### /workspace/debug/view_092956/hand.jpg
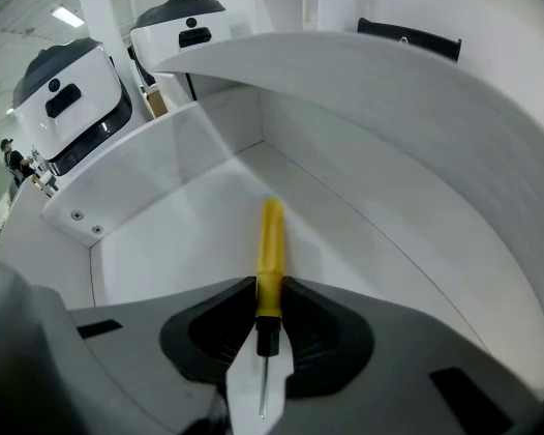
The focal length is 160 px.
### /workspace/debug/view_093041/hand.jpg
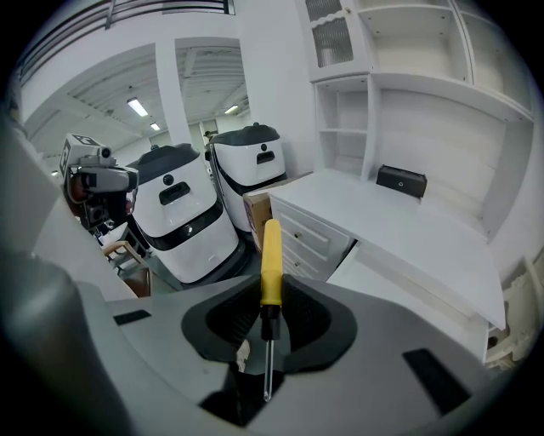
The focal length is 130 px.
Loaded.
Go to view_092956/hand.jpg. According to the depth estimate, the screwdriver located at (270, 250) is 119 millimeters from the camera.
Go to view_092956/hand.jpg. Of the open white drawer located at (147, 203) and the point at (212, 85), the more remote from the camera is the open white drawer located at (147, 203).
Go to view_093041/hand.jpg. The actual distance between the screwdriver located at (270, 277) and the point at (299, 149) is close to 1124 millimeters.
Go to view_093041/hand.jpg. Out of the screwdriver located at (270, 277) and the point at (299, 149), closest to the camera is the screwdriver located at (270, 277).
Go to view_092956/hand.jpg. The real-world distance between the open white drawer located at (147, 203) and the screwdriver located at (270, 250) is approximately 144 millimeters.
